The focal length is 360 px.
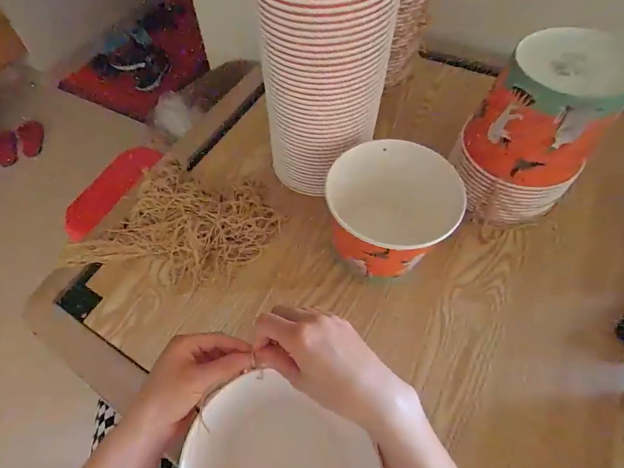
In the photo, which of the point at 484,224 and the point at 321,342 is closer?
the point at 321,342

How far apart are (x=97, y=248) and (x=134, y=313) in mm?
123

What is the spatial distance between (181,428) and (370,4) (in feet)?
1.598

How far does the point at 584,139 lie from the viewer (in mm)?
454

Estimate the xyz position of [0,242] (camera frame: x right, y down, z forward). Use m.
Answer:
(-0.423, 0.012, 0.446)

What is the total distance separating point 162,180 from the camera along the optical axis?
0.557 meters

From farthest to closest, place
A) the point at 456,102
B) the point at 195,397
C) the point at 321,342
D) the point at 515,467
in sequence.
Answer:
the point at 456,102 → the point at 515,467 → the point at 195,397 → the point at 321,342

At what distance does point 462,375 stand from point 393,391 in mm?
221

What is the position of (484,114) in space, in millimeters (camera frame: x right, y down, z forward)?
(222, -156, 493)

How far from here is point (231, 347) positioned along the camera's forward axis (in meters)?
0.333

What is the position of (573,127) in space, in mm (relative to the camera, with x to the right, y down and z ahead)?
(294, -121, 438)

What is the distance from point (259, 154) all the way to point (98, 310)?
1.199 feet

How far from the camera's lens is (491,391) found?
0.448 m

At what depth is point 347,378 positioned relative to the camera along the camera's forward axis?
0.888 feet

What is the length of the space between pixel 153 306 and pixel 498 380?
0.454 m

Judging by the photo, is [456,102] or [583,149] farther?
[456,102]

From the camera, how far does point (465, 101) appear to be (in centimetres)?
69.6

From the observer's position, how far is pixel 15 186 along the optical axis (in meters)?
0.456

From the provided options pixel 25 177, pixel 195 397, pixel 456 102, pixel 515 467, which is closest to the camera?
pixel 195 397

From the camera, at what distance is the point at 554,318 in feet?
1.634

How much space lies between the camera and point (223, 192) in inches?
22.13

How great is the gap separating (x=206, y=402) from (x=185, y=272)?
0.234m

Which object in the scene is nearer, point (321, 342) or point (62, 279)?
point (321, 342)
